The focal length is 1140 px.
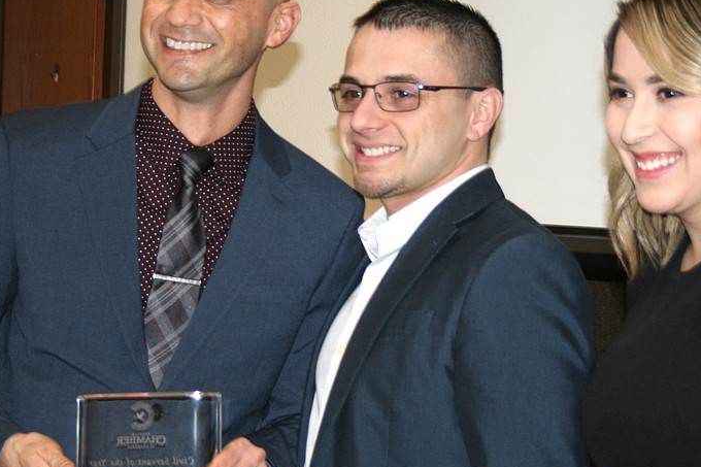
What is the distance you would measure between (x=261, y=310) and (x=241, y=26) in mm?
512

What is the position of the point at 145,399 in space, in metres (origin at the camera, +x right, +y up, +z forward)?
(-0.30, -0.24, 1.67)

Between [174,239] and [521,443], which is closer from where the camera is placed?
[521,443]

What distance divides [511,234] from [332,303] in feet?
1.64

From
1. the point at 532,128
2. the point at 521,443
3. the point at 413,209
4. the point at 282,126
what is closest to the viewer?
the point at 521,443

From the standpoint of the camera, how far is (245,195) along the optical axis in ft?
6.51

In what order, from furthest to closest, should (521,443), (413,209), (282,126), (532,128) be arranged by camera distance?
(282,126) → (532,128) → (413,209) → (521,443)

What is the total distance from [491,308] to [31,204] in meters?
0.80

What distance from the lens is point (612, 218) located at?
74.2 inches

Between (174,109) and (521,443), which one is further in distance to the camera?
(174,109)

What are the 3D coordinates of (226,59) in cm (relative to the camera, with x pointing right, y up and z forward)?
(-21, 30, 200)

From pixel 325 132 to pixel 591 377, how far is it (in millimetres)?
2063

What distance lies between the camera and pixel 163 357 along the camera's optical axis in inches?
72.9

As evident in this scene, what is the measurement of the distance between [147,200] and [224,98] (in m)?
0.24

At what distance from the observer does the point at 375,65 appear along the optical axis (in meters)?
1.91

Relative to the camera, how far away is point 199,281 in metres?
1.91

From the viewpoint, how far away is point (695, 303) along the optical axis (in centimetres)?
147

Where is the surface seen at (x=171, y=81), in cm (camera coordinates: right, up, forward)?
(-30, 26, 196)

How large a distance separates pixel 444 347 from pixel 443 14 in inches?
24.7

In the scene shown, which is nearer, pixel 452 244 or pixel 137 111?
pixel 452 244

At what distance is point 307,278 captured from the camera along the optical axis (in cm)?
198

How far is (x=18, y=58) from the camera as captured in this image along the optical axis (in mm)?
4442

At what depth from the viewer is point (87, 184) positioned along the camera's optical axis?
6.28 ft
